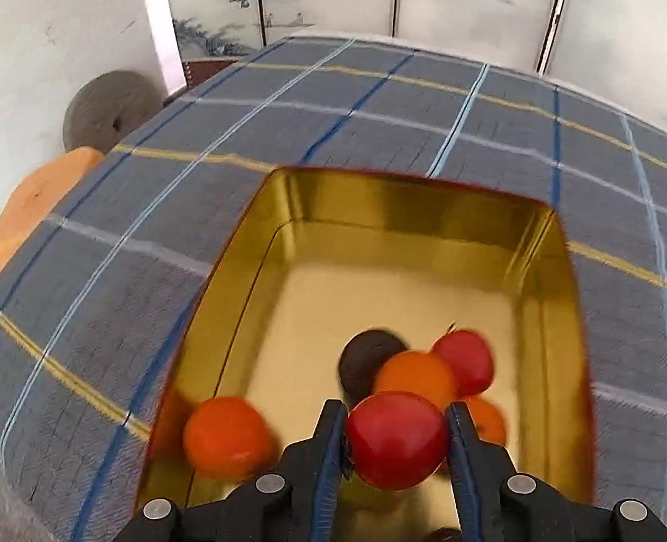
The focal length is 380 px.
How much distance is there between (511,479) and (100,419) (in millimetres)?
219

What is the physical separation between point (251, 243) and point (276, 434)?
10.4cm

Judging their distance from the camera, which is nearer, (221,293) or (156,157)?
(221,293)

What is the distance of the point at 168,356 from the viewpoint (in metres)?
0.206

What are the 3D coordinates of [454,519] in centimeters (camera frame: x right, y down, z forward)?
(5.2, 11.4, 14.0)

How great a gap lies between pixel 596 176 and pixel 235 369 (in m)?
0.347

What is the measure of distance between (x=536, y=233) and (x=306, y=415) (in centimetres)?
17.0

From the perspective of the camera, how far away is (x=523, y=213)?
204 millimetres

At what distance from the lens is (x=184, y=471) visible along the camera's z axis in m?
0.151

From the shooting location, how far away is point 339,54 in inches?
18.69

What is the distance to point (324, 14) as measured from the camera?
103.2cm

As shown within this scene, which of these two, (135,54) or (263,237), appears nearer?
(263,237)

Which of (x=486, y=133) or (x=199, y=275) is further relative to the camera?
(x=486, y=133)

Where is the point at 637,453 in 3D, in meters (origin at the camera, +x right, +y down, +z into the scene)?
(0.166, 0.099, 0.141)

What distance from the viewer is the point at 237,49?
4.181ft

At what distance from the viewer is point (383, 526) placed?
142 millimetres

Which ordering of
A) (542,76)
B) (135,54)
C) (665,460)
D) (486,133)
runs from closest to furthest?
(665,460), (486,133), (542,76), (135,54)

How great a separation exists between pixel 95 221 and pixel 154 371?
17.7 centimetres

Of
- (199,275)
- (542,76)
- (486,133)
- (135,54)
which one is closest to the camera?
(199,275)

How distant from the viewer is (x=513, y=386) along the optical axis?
17.8cm

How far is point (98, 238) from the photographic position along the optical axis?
0.278 m

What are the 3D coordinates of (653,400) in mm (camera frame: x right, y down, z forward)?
(191, 75, 158)

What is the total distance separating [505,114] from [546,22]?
0.537 m
